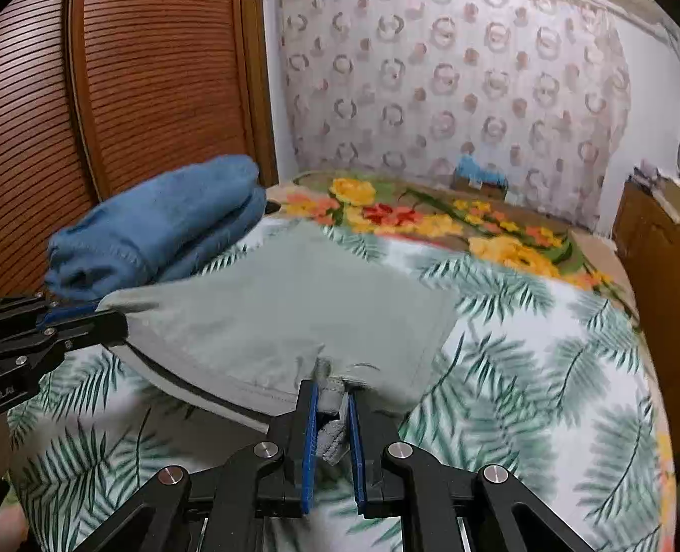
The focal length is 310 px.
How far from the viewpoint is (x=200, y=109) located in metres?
0.918

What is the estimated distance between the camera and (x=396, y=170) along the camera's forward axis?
1.995 m

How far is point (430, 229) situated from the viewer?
1.071m

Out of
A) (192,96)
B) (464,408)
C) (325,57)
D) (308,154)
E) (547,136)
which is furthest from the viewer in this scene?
(308,154)

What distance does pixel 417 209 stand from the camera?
1.188 m

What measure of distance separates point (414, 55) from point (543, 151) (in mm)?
930

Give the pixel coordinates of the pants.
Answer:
(283,296)

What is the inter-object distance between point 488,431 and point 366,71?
2.053m

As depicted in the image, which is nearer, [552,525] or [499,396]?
[552,525]

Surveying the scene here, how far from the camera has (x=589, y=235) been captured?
1.143m

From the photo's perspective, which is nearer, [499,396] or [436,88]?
[499,396]

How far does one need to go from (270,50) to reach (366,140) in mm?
961

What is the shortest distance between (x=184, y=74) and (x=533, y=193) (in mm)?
1878

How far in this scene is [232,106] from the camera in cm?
106.0

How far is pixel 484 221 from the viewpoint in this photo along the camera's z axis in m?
1.141

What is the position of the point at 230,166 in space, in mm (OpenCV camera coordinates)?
(-148, -155, 408)

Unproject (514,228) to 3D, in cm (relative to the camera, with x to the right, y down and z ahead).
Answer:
(67.5, -20.6, 111.5)

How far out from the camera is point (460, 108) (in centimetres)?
162.0
